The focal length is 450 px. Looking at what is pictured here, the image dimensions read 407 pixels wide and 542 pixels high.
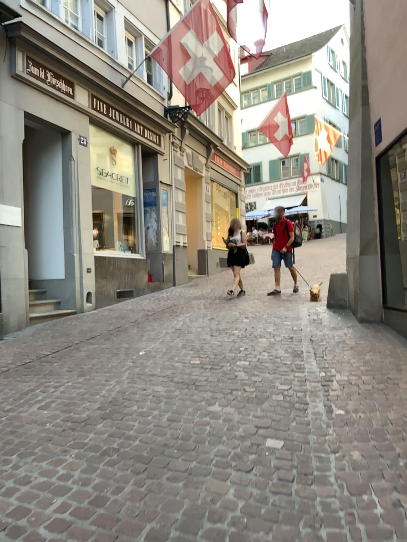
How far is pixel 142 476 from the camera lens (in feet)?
7.52

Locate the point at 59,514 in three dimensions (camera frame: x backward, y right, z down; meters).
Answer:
(-1.98, -0.62, 1.09)

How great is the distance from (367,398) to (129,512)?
193 centimetres

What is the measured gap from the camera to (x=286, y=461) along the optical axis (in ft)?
7.97

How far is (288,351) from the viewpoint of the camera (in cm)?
444

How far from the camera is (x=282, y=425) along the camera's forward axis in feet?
9.40

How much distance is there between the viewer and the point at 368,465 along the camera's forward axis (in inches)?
93.0

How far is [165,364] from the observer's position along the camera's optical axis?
4133mm

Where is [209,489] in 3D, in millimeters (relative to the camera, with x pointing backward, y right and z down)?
(-2188, 35, 1079)

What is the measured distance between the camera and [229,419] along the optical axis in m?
2.97

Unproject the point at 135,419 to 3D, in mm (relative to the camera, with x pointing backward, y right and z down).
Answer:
(-2977, -438, 1010)

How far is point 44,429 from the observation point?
2.85 meters

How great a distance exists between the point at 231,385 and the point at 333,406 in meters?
0.81

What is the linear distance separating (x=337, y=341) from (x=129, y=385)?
227 centimetres

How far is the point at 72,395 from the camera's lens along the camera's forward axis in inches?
135
